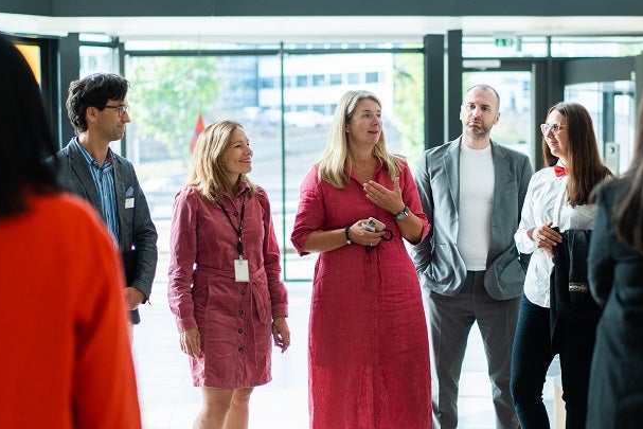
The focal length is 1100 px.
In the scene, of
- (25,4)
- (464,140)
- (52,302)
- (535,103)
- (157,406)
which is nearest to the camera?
(52,302)

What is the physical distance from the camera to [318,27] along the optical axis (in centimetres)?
1112

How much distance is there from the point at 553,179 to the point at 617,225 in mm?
2177

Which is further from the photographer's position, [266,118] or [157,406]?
[266,118]

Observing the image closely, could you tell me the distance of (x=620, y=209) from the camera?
2.47 m

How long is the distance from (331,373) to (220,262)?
70 cm

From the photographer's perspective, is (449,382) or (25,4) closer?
(449,382)

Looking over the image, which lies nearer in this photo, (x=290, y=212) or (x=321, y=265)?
(x=321, y=265)

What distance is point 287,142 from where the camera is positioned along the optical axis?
43.6ft

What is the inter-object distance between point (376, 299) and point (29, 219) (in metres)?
2.95

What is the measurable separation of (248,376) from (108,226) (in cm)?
83

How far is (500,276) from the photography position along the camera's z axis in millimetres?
5077

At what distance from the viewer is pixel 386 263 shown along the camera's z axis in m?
4.66

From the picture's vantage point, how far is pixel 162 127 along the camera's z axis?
13.1m

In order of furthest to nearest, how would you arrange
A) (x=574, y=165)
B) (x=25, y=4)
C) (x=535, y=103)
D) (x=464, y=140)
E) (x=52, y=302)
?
(x=535, y=103) > (x=25, y=4) > (x=464, y=140) > (x=574, y=165) > (x=52, y=302)

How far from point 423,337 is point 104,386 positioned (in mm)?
2981

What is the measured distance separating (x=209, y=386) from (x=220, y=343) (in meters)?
0.17

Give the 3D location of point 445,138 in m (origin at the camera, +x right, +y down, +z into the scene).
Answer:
(1.31, -0.81, 11.62)

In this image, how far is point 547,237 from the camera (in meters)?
4.37

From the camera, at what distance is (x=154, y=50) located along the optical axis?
12703 mm

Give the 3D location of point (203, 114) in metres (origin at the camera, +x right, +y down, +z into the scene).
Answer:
(-1.39, -1.17, 13.08)

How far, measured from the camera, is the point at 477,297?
16.9 ft

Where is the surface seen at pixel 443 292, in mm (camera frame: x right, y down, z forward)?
(575, 370, 5157)
